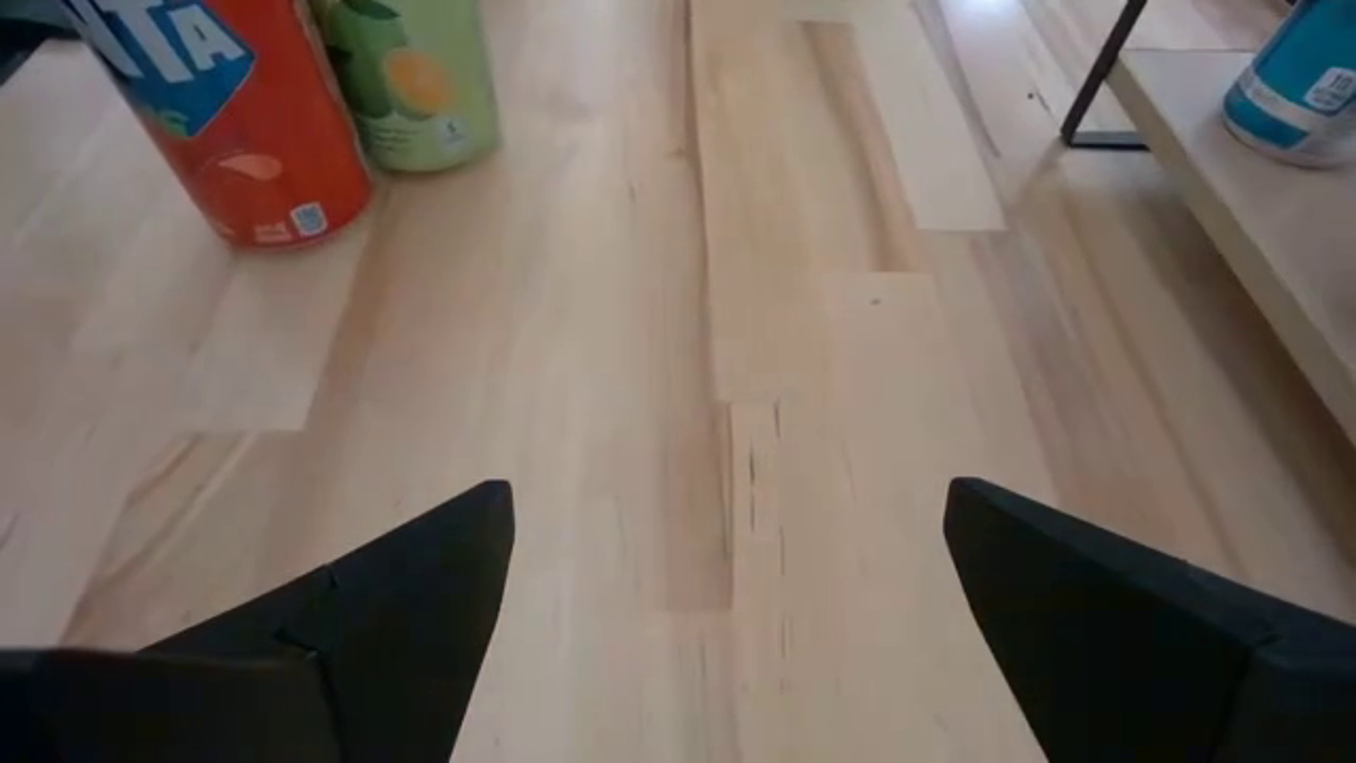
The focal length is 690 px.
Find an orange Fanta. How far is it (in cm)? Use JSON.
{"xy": [215, 62], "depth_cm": 20.7}
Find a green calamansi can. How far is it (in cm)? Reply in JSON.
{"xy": [403, 43], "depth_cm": 25.0}
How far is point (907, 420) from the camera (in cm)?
24.1
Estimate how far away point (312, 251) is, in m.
0.275
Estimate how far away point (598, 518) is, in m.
0.215
